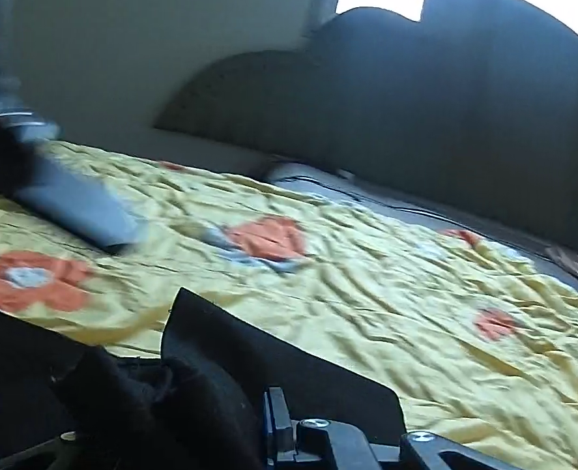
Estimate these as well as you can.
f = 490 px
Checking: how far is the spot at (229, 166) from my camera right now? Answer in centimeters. 152.6 cm
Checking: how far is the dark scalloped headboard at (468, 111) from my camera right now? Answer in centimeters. 148.1 cm
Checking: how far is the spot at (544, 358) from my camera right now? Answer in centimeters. 41.6 cm
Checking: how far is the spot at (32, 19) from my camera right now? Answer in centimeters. 138.8 cm
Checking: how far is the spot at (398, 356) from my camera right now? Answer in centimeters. 34.0 cm
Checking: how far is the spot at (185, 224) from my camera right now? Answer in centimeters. 47.7 cm
